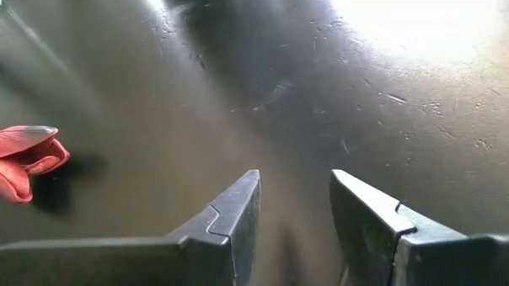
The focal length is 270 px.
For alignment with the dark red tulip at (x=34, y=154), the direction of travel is left.
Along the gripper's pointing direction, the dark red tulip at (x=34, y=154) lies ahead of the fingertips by 2.3 in.
